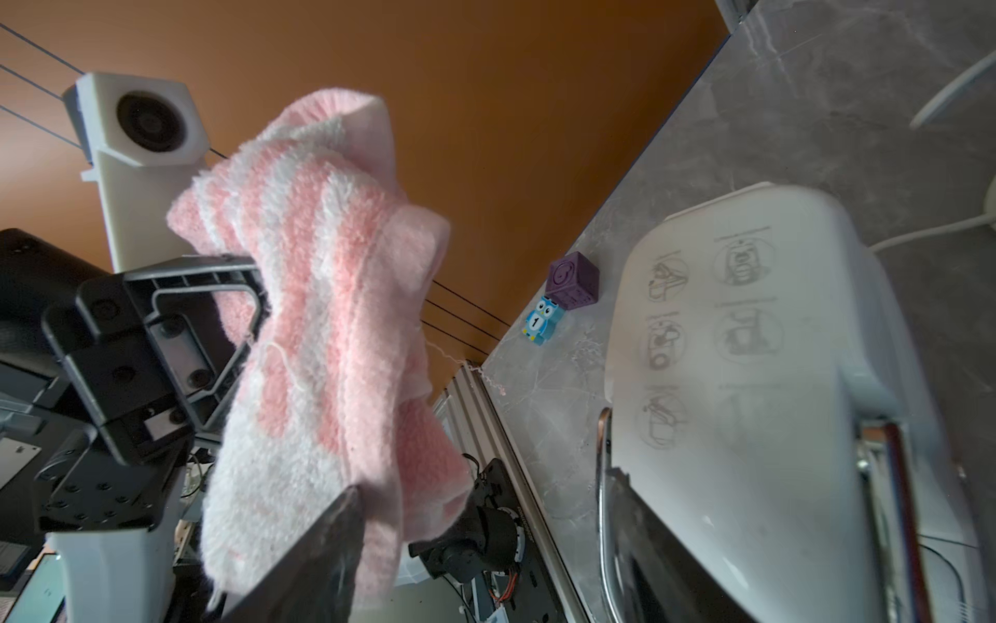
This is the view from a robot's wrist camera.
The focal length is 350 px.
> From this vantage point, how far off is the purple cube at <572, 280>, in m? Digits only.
0.497
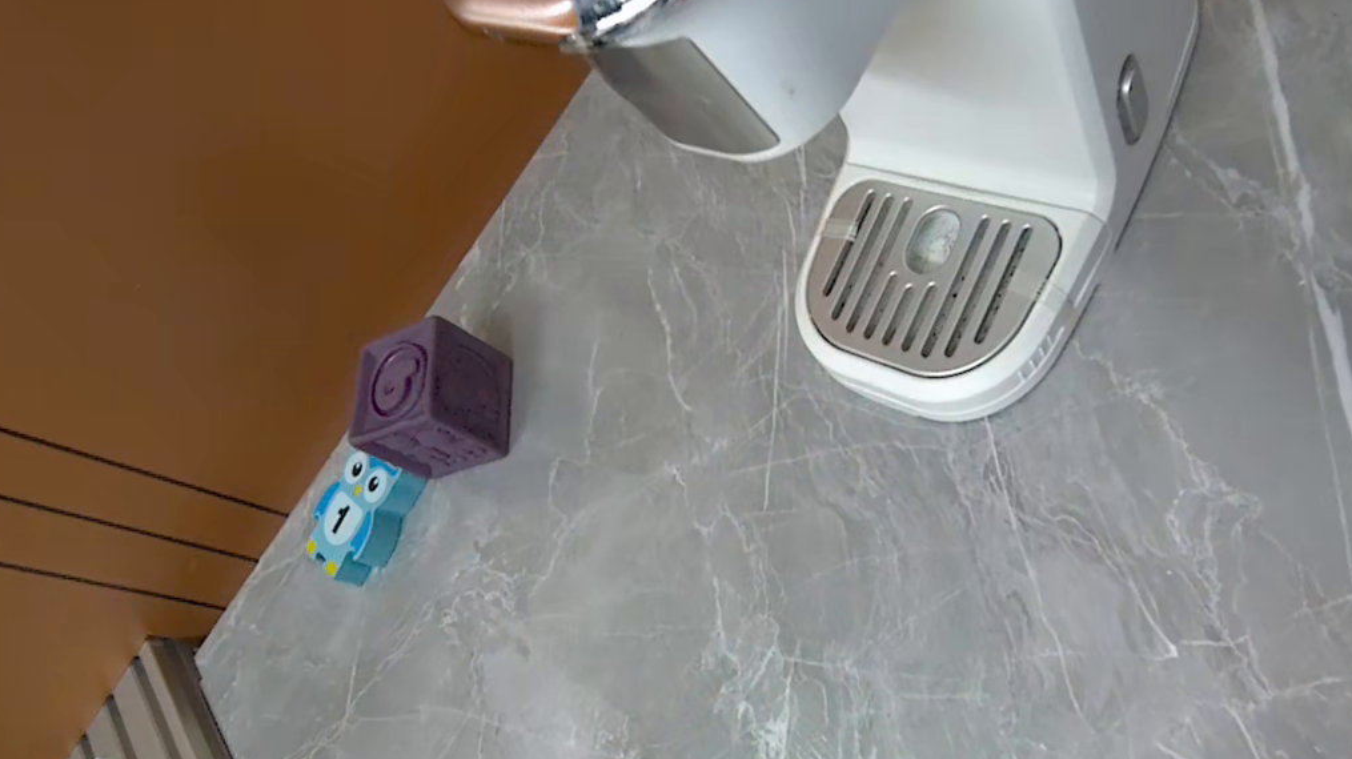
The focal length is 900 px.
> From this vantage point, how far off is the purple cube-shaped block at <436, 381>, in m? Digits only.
0.439
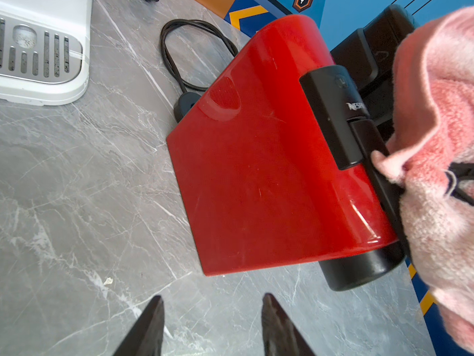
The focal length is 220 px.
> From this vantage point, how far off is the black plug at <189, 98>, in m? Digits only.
0.337
